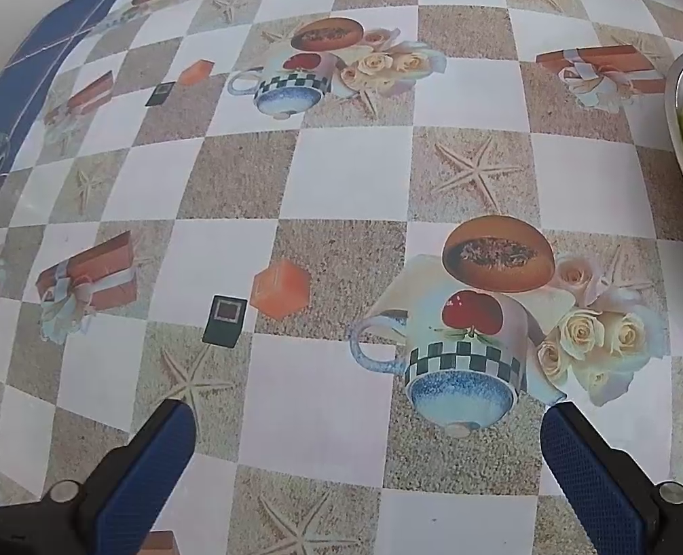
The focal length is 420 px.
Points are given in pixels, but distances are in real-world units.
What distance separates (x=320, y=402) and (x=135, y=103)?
26.8 centimetres

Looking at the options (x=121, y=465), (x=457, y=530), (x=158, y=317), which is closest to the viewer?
(x=121, y=465)

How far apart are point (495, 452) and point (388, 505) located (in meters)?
0.05

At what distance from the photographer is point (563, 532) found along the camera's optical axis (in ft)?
0.43

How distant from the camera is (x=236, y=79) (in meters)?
0.26

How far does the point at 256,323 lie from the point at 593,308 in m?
0.16

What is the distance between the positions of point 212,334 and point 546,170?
188 millimetres

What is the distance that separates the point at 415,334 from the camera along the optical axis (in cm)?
17.5

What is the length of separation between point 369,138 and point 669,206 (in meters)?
0.17

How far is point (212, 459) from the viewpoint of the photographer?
0.569 ft

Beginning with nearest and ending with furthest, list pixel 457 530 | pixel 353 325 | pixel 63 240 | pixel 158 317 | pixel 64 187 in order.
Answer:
1. pixel 457 530
2. pixel 353 325
3. pixel 158 317
4. pixel 63 240
5. pixel 64 187

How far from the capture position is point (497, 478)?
14.7 centimetres

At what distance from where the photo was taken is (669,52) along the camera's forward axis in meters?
0.20

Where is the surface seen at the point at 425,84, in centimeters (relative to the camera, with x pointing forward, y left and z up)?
(22.7, -4.9, 11.5)

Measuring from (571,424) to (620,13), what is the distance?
0.32m

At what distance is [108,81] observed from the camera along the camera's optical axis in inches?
11.99

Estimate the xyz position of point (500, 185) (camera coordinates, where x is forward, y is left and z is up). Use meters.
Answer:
(0.194, -0.079, 0.046)

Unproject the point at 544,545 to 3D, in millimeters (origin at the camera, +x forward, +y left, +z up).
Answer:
(130, -82, -111)

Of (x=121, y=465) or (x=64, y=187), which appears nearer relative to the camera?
(x=121, y=465)

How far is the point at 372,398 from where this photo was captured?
16.9cm

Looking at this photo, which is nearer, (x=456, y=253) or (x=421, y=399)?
(x=421, y=399)

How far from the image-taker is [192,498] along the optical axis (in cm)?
16.8

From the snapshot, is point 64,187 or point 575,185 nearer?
point 575,185
